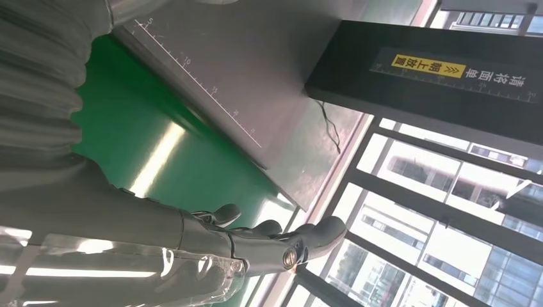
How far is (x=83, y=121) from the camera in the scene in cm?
24.9
